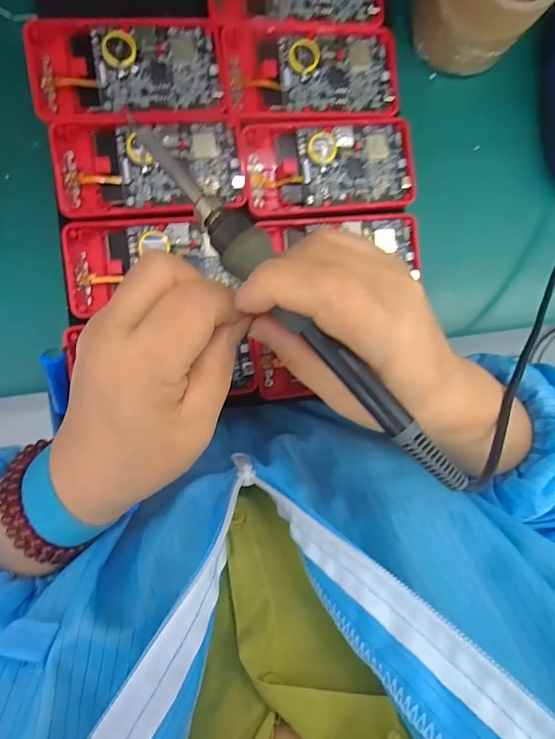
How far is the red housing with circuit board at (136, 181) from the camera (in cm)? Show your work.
Edges: (53, 172), (242, 168)
True size ≈ 12.8 cm
Size in pixels = √((242 - 53)² + (172 - 168)²) = 189 px
Focal length ≈ 410 px
Depth = focal length · true size / size in pixels = 410 · 12.8 / 189 = 27.8 cm
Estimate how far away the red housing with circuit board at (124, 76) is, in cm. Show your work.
Edges: (27, 67), (221, 55)
True size ≈ 12.9 cm
Size in pixels = √((221 - 27)² + (67 - 55)²) = 194 px
Depth = focal length · true size / size in pixels = 410 · 12.9 / 194 = 27.3 cm
